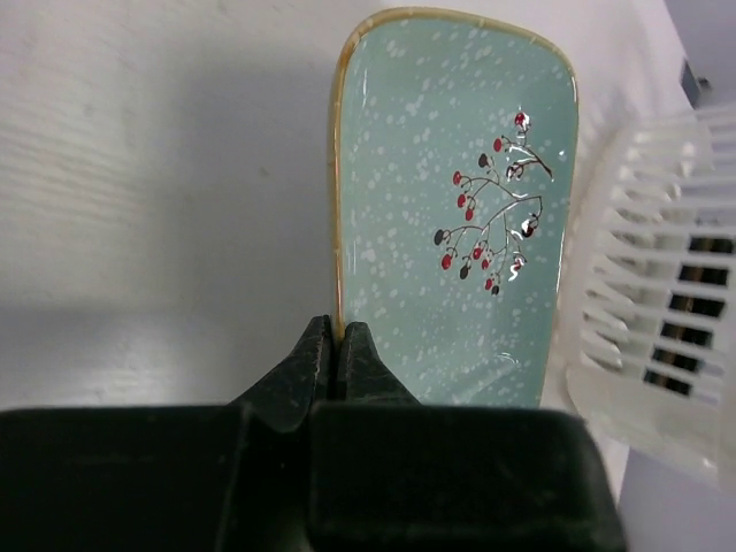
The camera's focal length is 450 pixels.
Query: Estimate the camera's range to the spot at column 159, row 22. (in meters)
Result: approx. 0.154 m
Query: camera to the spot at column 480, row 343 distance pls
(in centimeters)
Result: approx. 20.6 cm
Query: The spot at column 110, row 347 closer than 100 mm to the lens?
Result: no
